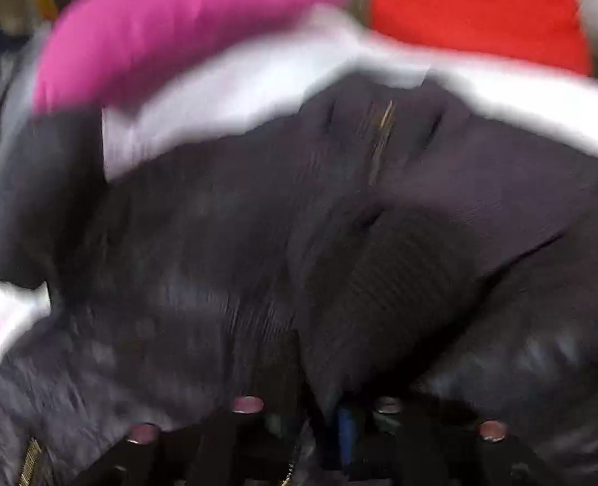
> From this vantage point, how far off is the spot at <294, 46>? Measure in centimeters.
about 34.9 centimeters
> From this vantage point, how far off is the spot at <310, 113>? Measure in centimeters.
about 28.5 centimeters
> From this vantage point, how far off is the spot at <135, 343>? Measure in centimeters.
about 17.6 centimeters
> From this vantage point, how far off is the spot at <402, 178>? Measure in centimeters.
about 19.8 centimeters
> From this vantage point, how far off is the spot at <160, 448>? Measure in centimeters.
about 6.1 centimeters
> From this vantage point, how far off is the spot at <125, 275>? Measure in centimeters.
about 21.5 centimeters
